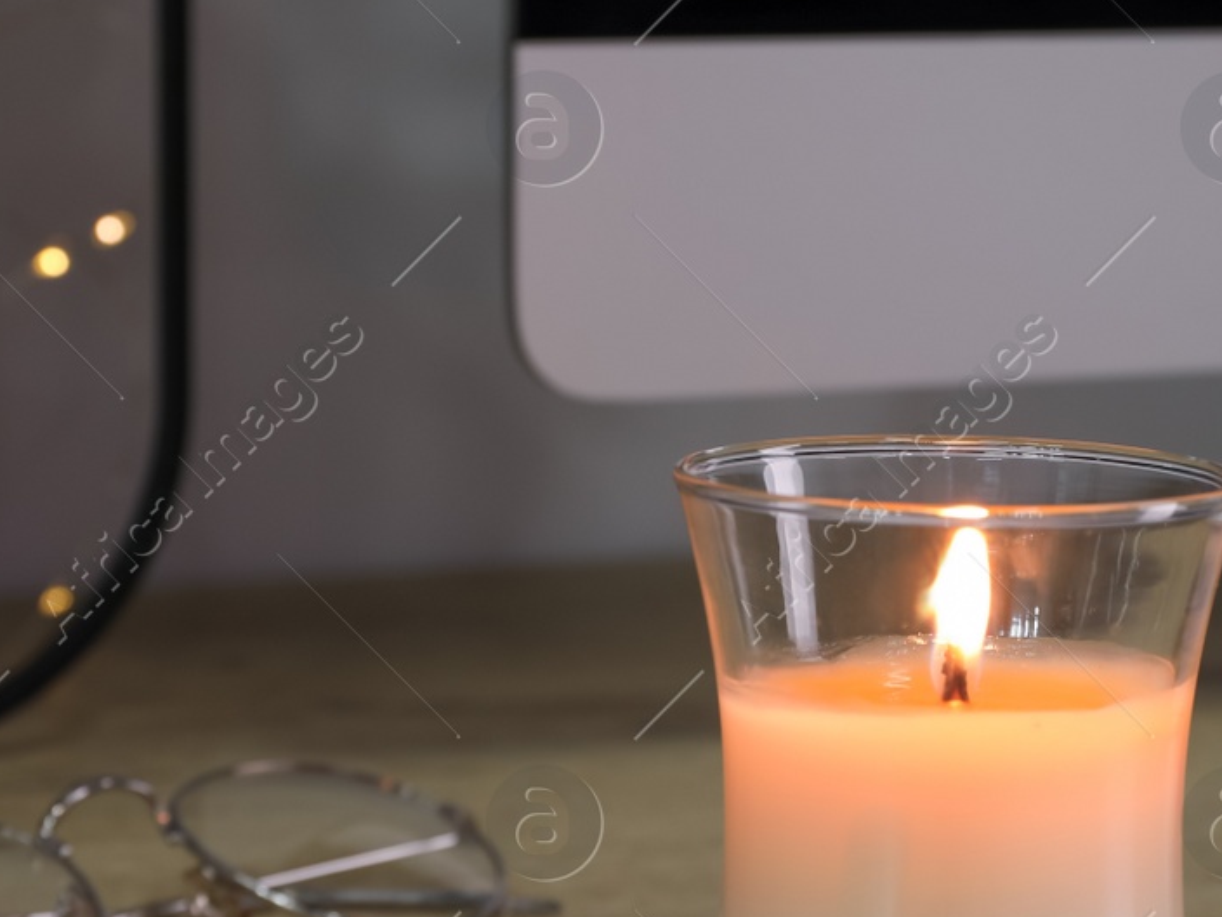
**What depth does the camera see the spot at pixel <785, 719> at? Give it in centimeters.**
49.0 centimeters

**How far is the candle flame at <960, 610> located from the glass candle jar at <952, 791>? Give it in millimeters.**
21 millimeters

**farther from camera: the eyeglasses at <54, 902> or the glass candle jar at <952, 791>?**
the eyeglasses

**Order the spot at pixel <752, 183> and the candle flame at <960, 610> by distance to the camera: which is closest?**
the candle flame at <960, 610>

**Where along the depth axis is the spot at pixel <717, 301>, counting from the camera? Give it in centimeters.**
68.8 centimeters

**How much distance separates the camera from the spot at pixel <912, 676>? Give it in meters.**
0.488 meters

